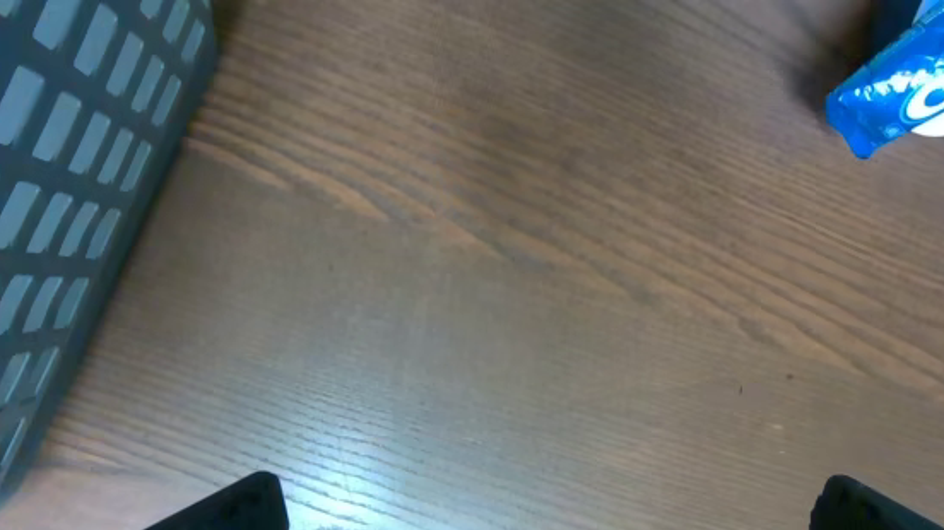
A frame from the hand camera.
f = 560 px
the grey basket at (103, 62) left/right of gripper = left
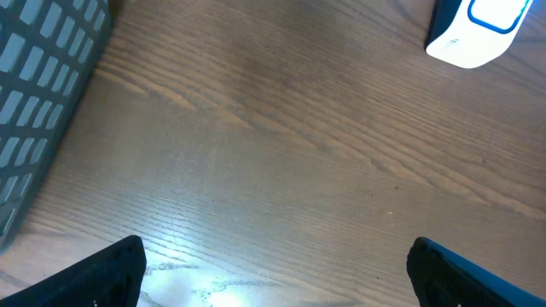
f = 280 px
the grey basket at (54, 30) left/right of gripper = left
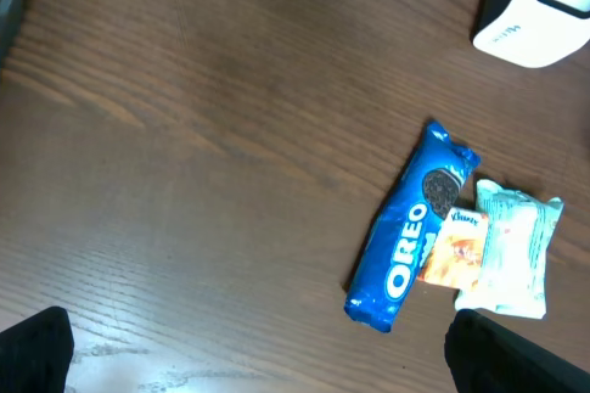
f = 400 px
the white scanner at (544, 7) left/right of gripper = right
